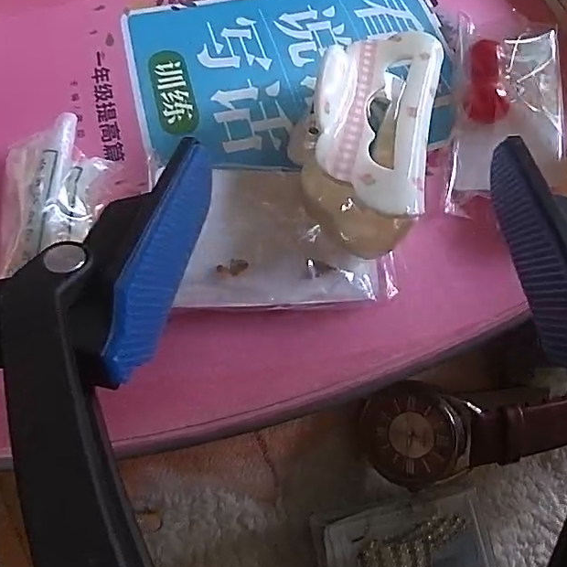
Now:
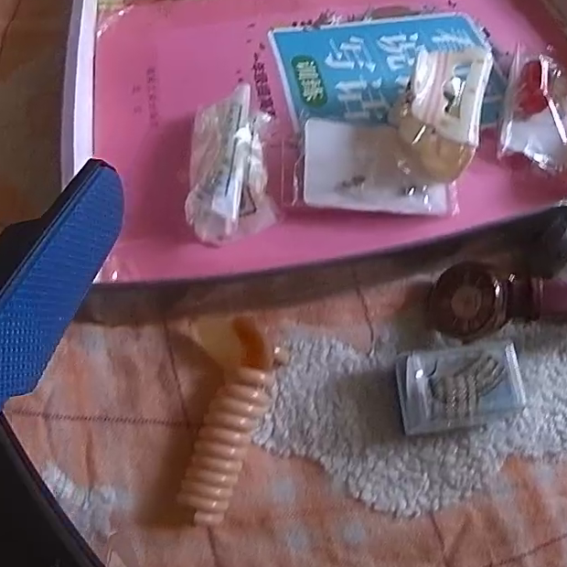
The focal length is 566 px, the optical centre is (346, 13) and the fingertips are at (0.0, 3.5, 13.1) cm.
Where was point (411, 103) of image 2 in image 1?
[317, 134]
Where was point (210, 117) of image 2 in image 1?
[20, 170]
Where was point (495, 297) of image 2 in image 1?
[453, 433]
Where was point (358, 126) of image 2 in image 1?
[240, 171]
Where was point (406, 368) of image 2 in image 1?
[326, 534]
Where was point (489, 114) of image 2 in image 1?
[439, 132]
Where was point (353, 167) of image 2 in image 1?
[231, 244]
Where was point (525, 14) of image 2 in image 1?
out of view
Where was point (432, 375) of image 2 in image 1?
[363, 537]
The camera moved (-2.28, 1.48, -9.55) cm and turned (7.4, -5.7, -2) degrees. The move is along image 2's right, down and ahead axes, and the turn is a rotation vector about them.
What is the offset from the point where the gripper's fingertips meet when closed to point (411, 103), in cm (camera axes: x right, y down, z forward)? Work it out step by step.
In image 1: (317, 134)
Lens distortion: small
Corrected for the turn = (317, 134) rotated by (-7.4, 5.7, 2) degrees = (368, 213)
Disparity in y = 213 − 103 = 110 px
Pixels from centre = 213 − 13 = 200 px
Depth = (focal length × move down − pixels from centre × move ahead) / disparity = (566 × 1.48 − 200 × (-9.55)) / 110 = (837.68 − (-1910)) / 110 = 2747.68 / 110 = 25.0 cm
Right of the camera = (x − centre x) × depth / focal length = (411 − 346) × 25.0 / 566 = 2.9 cm
Down from the camera = (y − centre y) × depth / focal length = (103 − 13) × 25.0 / 566 = 4.0 cm
Offset = (right, down, depth) − fingertips = (2.9, 4.0, 25.0) − (0.0, 3.5, 13.1) = (2.9, 0.5, 11.9) cm
If I closed now, would that point be between the fingertips? no
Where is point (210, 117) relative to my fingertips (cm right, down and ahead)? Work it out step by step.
In image 1: (20, 170)
Lens distortion: too large to triangulate
Depth ≈ 23.3 cm
Right of the camera ≈ -5.8 cm
Down from the camera ≈ 4.4 cm
Offset = (right, down, depth) − fingertips = (-5.8, 4.4, 23.3) − (0.0, 3.5, 13.1) = (-5.8, 0.9, 10.2) cm
If I closed now, would that point be between the fingertips? no
